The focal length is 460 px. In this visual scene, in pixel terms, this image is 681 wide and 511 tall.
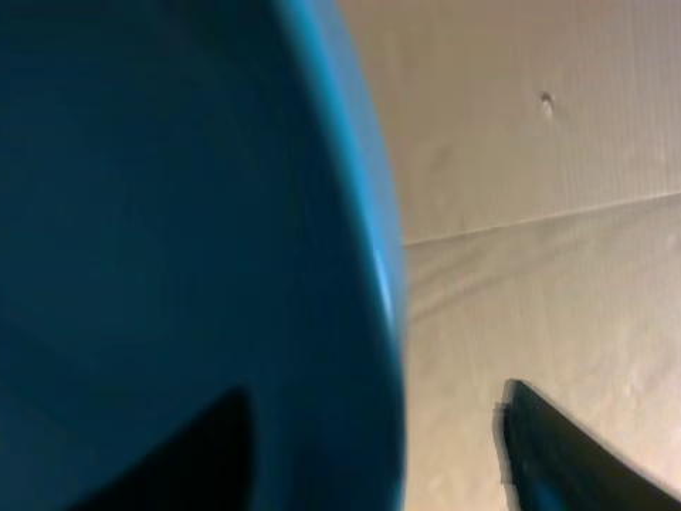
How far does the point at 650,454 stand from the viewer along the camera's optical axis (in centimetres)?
49.0

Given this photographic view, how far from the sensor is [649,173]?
0.409 meters

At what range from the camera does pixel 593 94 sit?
0.401 meters

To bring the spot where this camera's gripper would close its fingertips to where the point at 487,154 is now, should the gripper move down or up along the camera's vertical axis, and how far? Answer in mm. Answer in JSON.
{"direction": "up", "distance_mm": 133}

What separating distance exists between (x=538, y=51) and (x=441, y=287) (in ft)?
0.807

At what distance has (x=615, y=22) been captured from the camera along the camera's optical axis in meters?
0.380

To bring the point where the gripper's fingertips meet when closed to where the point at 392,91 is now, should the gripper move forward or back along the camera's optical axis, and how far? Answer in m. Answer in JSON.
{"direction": "forward", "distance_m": 0.350}

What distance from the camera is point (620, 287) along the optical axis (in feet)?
1.461

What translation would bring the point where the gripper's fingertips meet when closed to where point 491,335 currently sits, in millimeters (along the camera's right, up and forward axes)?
(160, -53, 400)

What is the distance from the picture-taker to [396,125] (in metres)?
0.453

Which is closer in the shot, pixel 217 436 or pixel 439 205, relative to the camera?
pixel 217 436

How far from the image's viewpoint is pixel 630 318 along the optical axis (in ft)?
1.483

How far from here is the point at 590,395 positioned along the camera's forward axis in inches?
19.13

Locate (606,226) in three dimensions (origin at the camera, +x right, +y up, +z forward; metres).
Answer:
(0.260, 0.028, 0.432)

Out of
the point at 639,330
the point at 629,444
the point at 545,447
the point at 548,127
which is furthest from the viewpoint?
the point at 629,444

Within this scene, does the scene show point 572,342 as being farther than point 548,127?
Yes

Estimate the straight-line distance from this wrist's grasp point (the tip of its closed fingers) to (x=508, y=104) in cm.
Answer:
40.2

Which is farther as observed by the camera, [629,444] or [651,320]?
[629,444]

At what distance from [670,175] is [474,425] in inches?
13.21

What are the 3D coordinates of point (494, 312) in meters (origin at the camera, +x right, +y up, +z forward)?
(0.166, -0.062, 0.486)

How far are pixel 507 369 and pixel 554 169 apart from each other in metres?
0.222

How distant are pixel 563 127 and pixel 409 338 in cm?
27.1

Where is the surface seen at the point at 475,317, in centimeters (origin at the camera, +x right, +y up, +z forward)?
(14.8, -6.7, 49.3)

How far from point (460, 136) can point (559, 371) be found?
27.4cm

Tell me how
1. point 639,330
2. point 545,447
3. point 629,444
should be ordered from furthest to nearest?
point 629,444 > point 639,330 > point 545,447

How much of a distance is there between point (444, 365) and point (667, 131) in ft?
1.052

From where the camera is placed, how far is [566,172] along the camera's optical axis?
42.7cm
